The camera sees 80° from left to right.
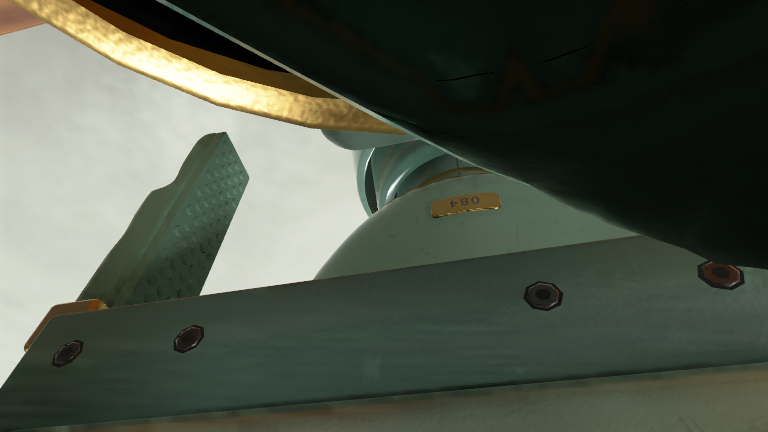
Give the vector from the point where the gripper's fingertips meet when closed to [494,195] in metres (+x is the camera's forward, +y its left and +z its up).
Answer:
(0.252, -0.092, -0.012)

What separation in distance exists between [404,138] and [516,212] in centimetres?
32.9

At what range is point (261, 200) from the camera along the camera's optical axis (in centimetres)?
140.0

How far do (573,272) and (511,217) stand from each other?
0.326 meters

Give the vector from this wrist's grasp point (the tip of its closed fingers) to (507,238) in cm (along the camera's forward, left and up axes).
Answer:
(20.5, -9.1, -4.7)

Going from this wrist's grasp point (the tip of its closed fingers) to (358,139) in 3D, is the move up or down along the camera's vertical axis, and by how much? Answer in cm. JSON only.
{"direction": "down", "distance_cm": 1.8}

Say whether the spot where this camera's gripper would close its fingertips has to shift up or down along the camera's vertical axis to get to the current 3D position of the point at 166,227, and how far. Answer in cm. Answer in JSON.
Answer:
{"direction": "down", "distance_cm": 3.3}

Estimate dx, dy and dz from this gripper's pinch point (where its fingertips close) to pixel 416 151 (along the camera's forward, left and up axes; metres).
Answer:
(0.433, -0.037, 0.052)

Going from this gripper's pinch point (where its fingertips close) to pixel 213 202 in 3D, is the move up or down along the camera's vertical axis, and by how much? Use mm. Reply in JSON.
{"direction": "down", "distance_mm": 26}

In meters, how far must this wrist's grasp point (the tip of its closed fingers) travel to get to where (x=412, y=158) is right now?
0.439

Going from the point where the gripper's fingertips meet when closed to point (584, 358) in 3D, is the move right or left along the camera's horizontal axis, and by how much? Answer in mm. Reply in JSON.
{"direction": "right", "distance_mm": 18}

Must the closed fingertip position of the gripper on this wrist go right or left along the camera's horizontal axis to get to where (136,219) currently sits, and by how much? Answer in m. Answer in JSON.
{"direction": "left", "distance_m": 0.069}

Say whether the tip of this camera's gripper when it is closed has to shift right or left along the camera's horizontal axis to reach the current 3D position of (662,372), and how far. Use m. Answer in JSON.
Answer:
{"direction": "right", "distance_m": 0.026}

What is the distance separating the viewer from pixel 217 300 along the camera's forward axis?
2.85 inches

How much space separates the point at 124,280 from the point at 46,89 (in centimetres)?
139.0

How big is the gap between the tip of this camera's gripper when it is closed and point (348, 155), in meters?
1.149

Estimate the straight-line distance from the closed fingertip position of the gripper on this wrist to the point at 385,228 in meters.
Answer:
0.271

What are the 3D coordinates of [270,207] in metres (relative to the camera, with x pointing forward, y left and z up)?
(1.417, 0.350, 0.026)

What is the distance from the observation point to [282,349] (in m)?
0.062

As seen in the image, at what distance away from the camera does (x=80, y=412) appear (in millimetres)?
62
